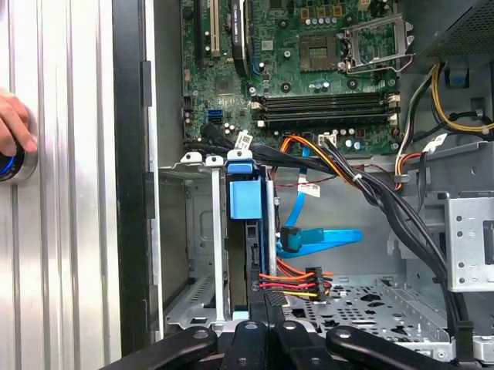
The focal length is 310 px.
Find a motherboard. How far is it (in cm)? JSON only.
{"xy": [266, 76], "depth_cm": 35.3}
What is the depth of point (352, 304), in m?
0.294
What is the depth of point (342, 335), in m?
0.107
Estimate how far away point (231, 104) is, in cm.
35.5
